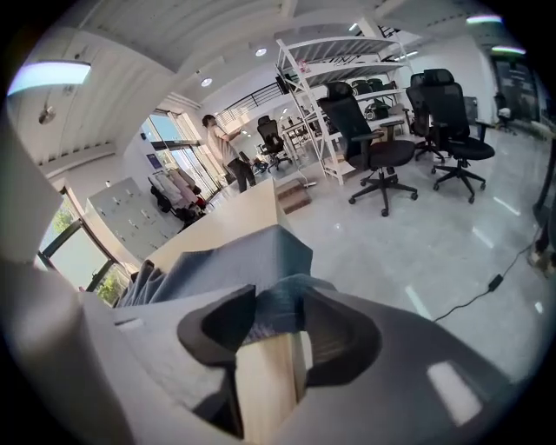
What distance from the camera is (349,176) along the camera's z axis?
172.0cm

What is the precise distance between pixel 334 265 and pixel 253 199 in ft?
2.610

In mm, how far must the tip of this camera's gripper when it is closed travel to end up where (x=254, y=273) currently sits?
29

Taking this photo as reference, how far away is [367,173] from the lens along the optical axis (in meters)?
1.567

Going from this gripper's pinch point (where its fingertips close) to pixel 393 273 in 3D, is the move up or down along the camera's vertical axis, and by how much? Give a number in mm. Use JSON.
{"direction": "down", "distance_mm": 255}

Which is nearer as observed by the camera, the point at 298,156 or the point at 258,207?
the point at 258,207

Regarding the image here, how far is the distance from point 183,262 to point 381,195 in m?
1.596

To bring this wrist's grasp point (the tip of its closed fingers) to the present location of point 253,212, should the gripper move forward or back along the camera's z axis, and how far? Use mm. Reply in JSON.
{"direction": "forward", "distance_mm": 169}

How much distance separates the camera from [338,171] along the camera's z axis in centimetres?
158.0

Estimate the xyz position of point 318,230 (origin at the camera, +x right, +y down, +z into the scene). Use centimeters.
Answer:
(37.3, 7.3, 121.3)

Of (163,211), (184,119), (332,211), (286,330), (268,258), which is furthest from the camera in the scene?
(184,119)

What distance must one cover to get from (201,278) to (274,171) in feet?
10.387

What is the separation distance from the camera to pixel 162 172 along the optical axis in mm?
2295

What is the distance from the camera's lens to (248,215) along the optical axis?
275 mm

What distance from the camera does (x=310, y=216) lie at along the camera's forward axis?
1435mm

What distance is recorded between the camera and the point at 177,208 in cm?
251.6

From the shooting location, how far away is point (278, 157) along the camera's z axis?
10.517ft

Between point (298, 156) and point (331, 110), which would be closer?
point (331, 110)

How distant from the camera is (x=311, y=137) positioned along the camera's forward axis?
5.980 ft

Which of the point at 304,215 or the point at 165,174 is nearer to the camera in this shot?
the point at 304,215

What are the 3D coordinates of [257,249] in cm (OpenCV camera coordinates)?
(-2.7, 3.2, 16.1)

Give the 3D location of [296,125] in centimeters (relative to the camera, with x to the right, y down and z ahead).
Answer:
(39.1, -218.2, 251.5)

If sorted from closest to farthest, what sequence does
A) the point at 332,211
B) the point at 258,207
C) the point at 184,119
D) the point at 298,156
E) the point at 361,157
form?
the point at 258,207, the point at 361,157, the point at 332,211, the point at 298,156, the point at 184,119

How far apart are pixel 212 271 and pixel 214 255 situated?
37mm

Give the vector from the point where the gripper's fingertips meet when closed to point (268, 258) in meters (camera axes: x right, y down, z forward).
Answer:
(-0.004, -0.015, 0.032)

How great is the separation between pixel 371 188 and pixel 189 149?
6.236m

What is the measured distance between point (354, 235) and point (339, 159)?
4.530 feet
